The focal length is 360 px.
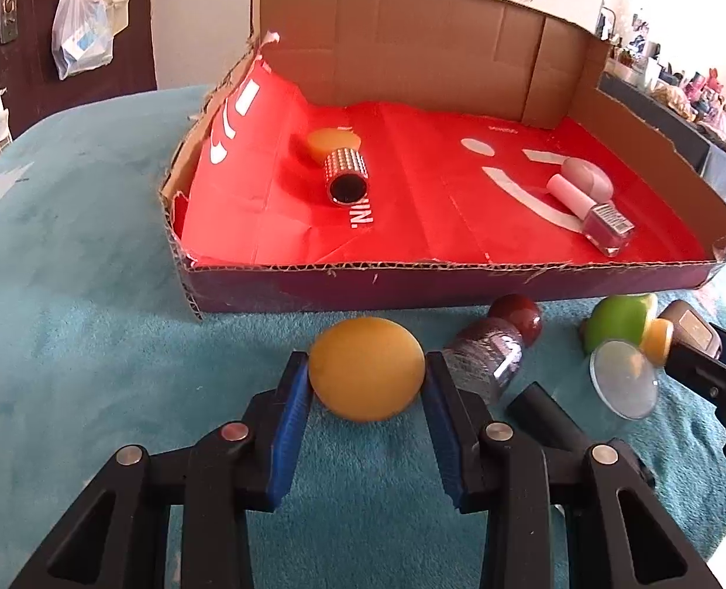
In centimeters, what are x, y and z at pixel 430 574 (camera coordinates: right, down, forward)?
(2.2, 9.3, 9.1)

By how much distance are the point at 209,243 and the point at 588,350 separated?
183 mm

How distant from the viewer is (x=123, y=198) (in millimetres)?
201

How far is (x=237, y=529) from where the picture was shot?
5.3 centimetres

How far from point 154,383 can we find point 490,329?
0.442 ft

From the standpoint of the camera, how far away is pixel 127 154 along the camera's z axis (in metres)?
0.243

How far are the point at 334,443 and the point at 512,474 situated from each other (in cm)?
7.2

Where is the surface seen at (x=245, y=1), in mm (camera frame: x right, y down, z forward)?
(-418, -1019, 906)

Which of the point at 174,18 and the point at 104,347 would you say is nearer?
the point at 104,347

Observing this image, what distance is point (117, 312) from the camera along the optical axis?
0.474 feet

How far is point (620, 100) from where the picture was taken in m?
0.995

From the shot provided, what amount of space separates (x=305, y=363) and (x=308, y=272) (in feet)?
0.102

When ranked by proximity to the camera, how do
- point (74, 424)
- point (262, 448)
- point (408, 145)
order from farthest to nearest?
point (408, 145) → point (74, 424) → point (262, 448)

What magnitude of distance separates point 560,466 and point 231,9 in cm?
144.4

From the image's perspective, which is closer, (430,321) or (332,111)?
(430,321)

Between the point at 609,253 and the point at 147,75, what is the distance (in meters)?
1.510

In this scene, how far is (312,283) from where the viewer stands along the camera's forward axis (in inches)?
5.16

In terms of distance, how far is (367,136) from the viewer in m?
0.274

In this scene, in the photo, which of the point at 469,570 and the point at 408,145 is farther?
the point at 408,145

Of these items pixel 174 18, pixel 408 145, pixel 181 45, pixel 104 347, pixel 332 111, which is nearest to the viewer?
pixel 104 347

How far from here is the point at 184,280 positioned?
12.6cm

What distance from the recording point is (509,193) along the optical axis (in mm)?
237

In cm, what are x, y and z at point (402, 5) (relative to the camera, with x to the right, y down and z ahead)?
(3.6, -25.9, 24.8)
